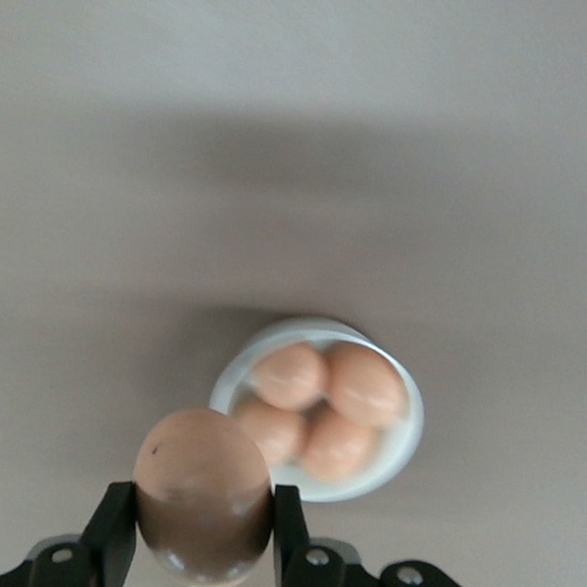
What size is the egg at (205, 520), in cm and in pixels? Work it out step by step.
Actual size ≈ 5.2 cm
Endpoints: (194, 410), (213, 586)
Size in pixels = √((213 - 194)² + (586 - 410)²) = 177 px
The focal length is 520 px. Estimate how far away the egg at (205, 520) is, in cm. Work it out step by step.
Depth = focal length · actual size / size in pixels = 520 · 5.2 / 177 = 15.3 cm
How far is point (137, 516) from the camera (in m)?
0.157
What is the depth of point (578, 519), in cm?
39.1
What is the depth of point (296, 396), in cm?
29.6
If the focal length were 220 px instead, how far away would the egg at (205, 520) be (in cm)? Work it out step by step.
Depth = focal length · actual size / size in pixels = 220 · 5.2 / 177 = 6.5 cm
